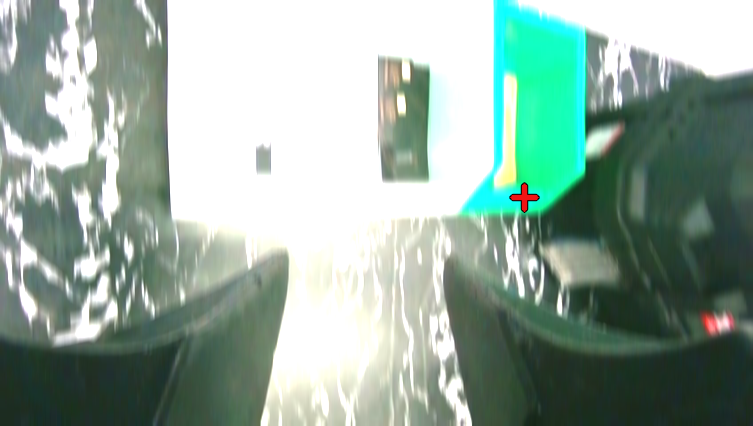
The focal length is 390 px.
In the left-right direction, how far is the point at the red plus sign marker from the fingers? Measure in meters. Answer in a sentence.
I'd say 0.160 metres to the right.
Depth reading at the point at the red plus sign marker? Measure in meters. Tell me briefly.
About 0.392 metres from the camera.
